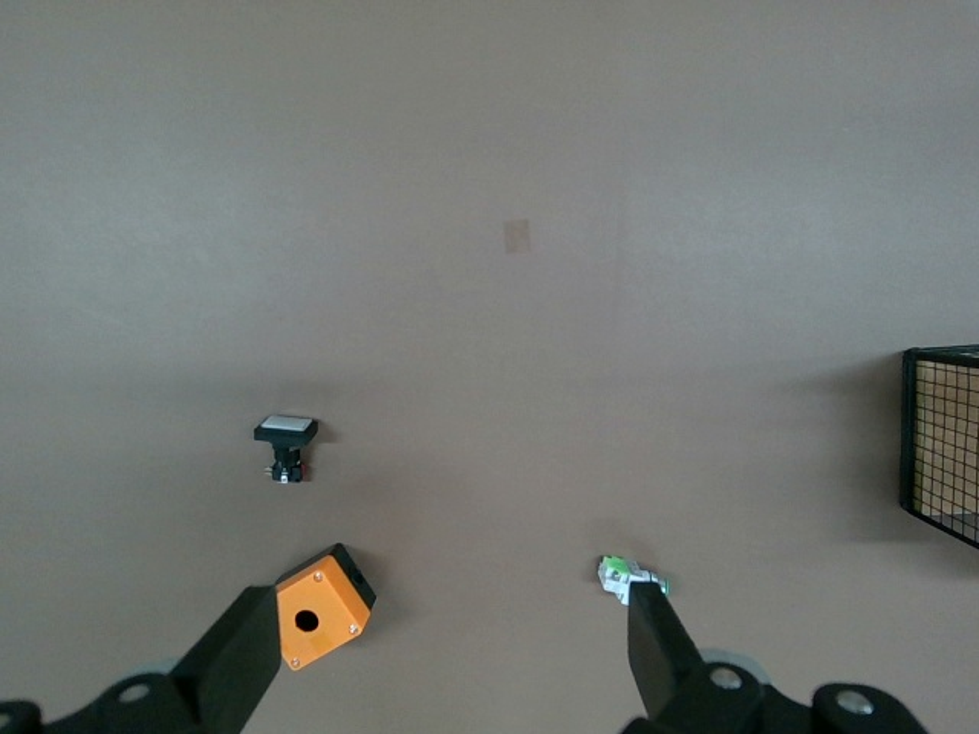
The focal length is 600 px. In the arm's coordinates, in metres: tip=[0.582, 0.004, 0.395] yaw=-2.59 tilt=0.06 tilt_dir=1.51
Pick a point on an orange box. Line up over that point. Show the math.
Orange box: pixel (321, 606)
Going straight down, the gripper lands at: (497, 382)
Error right in the picture ≈ -0.160 m
Error up in the picture ≈ -0.192 m
Picture right, in the arm's axes = (cos(yaw), sin(yaw)) = (cos(-2.59), sin(-2.59)) = (-0.852, -0.524)
Picture up, in the arm's axes = (-sin(yaw), cos(yaw)) = (0.524, -0.852)
Move = error right · picture right + error up · picture up = -0.160 · (-0.852, -0.524) + (-0.192) · (0.524, -0.852) = (0.036, 0.247) m
New position = tip + move = (0.582, 0.004) + (0.036, 0.247) = (0.618, 0.251) m
Distance to move = √(0.036² + 0.247²) = 0.250 m
Lined up to begin with (within 0.02 m)? 0.250 ≥ 0.02, so no
